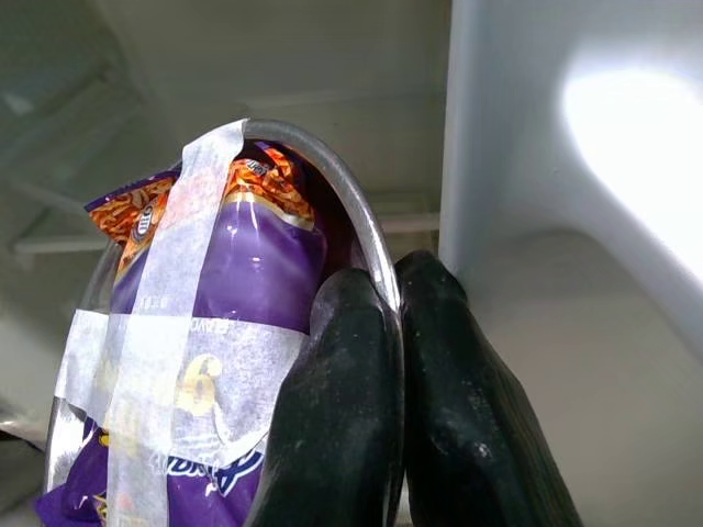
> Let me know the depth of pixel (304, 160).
127 millimeters.
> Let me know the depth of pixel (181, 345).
116 millimeters.
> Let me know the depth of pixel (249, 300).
112 millimeters.
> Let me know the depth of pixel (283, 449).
57 millimeters.
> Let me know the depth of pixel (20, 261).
353 millimeters.
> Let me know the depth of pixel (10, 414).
358 millimeters.
